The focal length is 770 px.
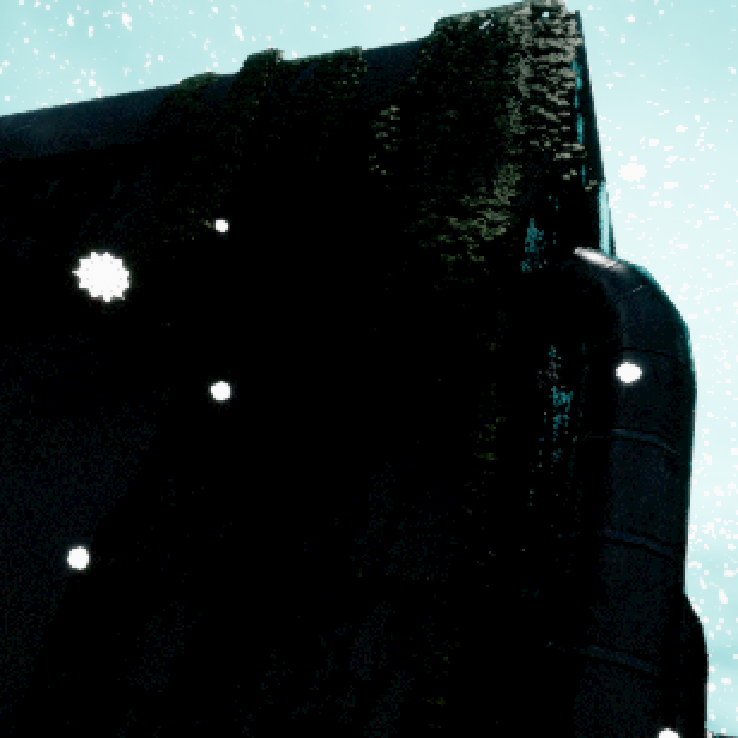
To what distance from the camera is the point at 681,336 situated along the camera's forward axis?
6391 millimetres

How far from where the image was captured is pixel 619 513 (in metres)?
5.47

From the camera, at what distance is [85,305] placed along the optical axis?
24.5ft

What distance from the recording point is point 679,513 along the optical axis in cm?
560

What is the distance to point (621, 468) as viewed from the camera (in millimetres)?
5664

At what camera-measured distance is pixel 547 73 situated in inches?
257

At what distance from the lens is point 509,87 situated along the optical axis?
650 cm

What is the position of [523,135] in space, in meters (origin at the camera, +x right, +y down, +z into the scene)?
(1.25, -1.86, 6.16)

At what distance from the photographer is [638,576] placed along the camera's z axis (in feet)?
17.1

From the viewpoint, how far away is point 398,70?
24.5 ft

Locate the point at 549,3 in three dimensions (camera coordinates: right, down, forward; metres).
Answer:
(1.67, -3.33, 7.09)
